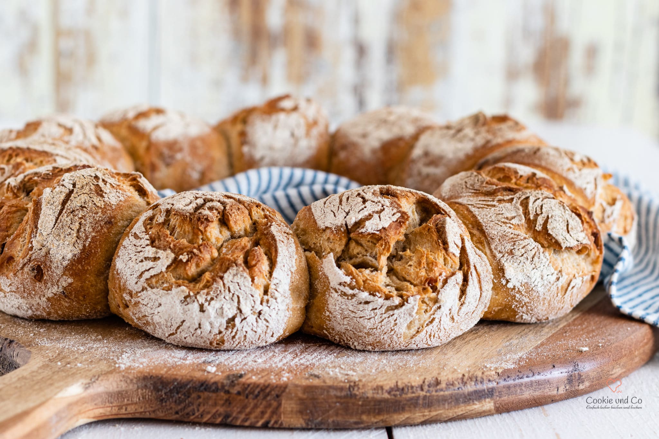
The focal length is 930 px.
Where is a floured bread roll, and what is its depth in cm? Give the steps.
Location: (389, 270)
Opposite edges: (292, 227), (488, 302)
Size in the image = sqrt((488 - 292)^2 + (302 - 227)^2) = 210 px
Physical size: about 9.0 cm
Depth = focal length * physical size / size in the image = 930 * 9.0 / 210 = 39.9 cm
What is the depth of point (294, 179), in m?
0.542
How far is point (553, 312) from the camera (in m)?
0.437
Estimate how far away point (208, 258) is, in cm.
38.9
